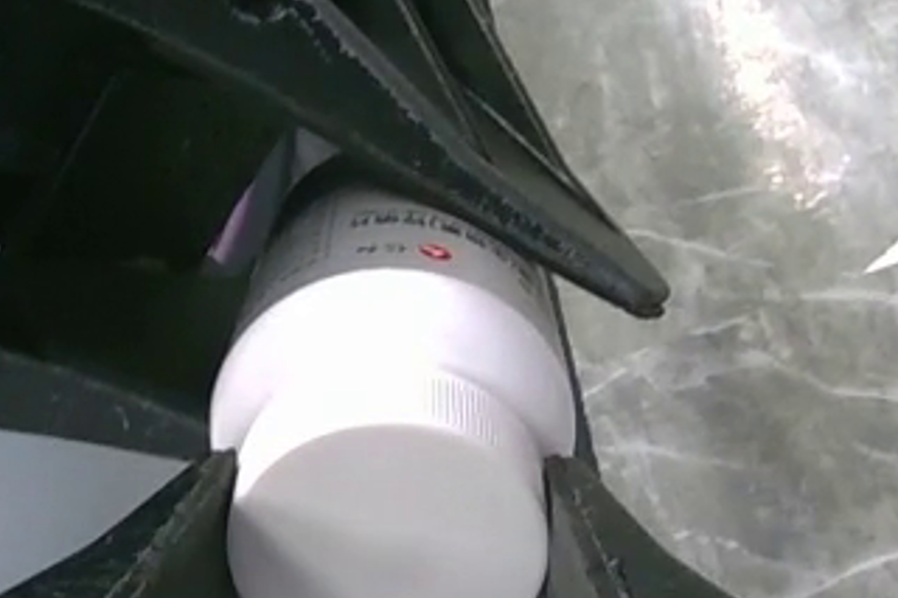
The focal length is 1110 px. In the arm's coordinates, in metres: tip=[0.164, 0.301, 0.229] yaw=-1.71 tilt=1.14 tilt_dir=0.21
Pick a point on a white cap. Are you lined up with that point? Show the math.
White cap: pixel (391, 529)
Spot straight below the gripper: (866, 491)
Offset right in the picture ≈ 0.011 m, after correcting for the viewing angle (in raw pixels, the point is left of the landing spot)
Offset up in the picture ≈ -0.007 m
Picture right, in the arm's axes = (cos(yaw), sin(yaw)) = (cos(-1.71), sin(-1.71)) = (-0.139, -0.990)
Picture up, in the arm's axes = (-sin(yaw), cos(yaw)) = (0.990, -0.139)
Move = offset right × picture right + offset up × picture up = 0.011 × (-0.139, -0.990) + (-0.007) × (0.990, -0.139) = (-0.008, -0.010) m
Target = tip + move = (0.164, 0.301) + (-0.008, -0.010) = (0.156, 0.291) m
Distance to move = √((-0.008)² + (-0.010)²) = 0.013 m
Lined up (within 0.02 m)? 0.013 < 0.02, so yes
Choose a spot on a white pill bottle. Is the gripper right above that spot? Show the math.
White pill bottle: pixel (391, 394)
Spot straight below the gripper: (866, 491)
Offset right in the picture ≈ 0.014 m, after correcting for the viewing angle (in raw pixels, the point is left of the landing spot)
Offset up in the picture ≈ 0.009 m
Picture right, in the arm's axes = (cos(yaw), sin(yaw)) = (cos(-1.71), sin(-1.71)) = (-0.139, -0.990)
Picture up, in the arm's axes = (-sin(yaw), cos(yaw)) = (0.990, -0.139)
Move = offset right × picture right + offset up × picture up = 0.014 × (-0.139, -0.990) + 0.009 × (0.990, -0.139) = (0.007, -0.015) m
Target = tip + move = (0.164, 0.301) + (0.007, -0.015) = (0.171, 0.286) m
Distance to move = √(0.007² + (-0.015)²) = 0.017 m
Lined up (within 0.02 m)? 0.017 < 0.02, so yes
